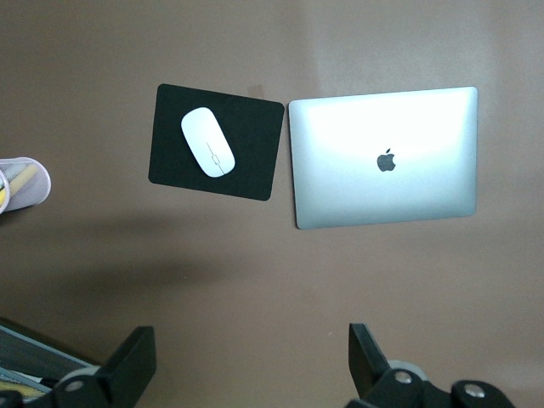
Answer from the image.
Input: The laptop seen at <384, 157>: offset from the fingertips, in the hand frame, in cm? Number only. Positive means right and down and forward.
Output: (+19.0, -11.1, +38.6)
